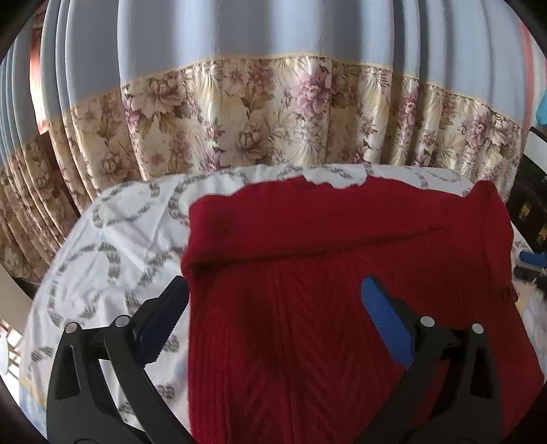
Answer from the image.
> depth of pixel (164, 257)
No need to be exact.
around 0.24 m
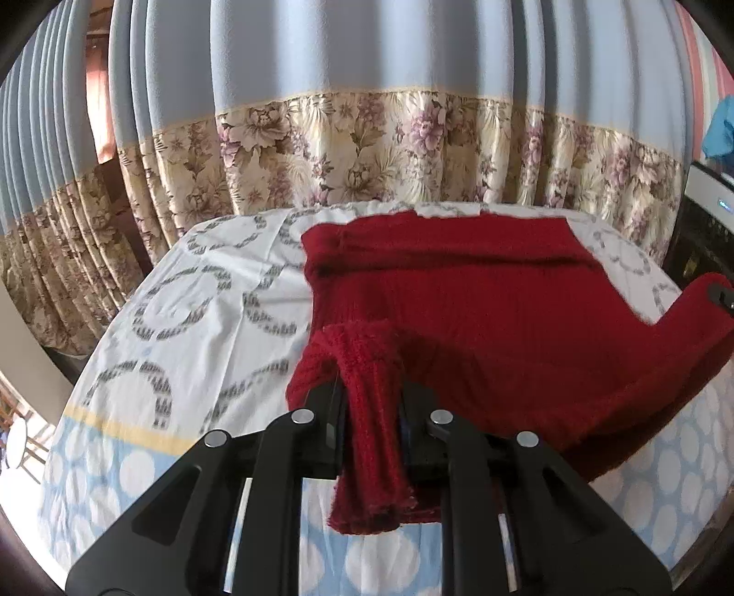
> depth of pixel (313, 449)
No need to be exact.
around 0.07 m
